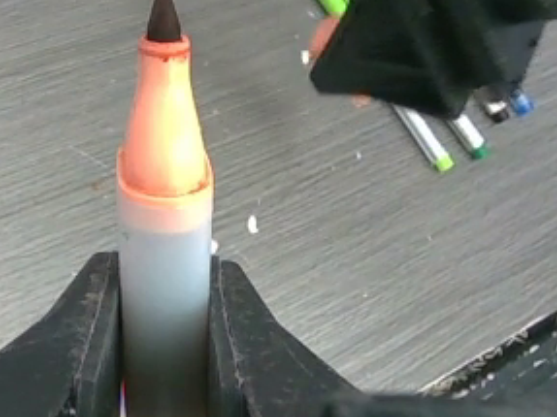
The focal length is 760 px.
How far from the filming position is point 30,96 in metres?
0.35

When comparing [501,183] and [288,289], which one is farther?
[501,183]

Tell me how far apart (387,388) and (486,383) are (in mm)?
63

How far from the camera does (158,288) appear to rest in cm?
11.3

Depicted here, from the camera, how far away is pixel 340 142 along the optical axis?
0.43 metres

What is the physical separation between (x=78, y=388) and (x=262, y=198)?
0.32 meters

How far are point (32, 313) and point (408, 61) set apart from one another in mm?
196

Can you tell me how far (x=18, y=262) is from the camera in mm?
335

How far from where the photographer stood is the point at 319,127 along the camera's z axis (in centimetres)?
42.7

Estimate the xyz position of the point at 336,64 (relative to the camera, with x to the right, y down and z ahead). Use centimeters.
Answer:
(2.5, -6.4, 34.3)

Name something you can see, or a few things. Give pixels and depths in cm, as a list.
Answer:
- pen (163,202): 10.6 cm

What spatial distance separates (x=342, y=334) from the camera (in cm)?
40.4

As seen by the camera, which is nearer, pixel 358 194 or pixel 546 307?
pixel 358 194

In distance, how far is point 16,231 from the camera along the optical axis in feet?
1.11

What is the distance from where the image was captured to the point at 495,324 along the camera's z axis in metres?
0.45

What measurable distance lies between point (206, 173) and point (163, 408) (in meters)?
0.04

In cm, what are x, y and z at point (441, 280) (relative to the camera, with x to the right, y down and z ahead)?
(8.9, 4.0, 44.0)

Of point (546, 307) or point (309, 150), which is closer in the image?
point (309, 150)
